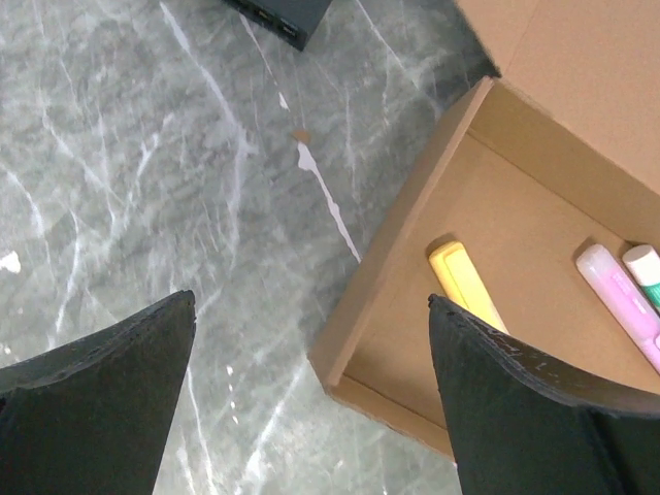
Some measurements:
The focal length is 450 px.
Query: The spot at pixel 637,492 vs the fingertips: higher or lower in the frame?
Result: lower
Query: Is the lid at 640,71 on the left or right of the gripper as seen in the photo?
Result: right
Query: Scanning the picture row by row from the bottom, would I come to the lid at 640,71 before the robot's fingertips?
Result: nope
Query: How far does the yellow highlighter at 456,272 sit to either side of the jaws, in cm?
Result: right 8.3 centimetres
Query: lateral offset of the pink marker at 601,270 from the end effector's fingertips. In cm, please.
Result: right 18.7 centimetres
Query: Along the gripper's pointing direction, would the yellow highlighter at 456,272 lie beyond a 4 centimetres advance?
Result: yep
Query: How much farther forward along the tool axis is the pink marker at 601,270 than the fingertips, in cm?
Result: 9.6 centimetres
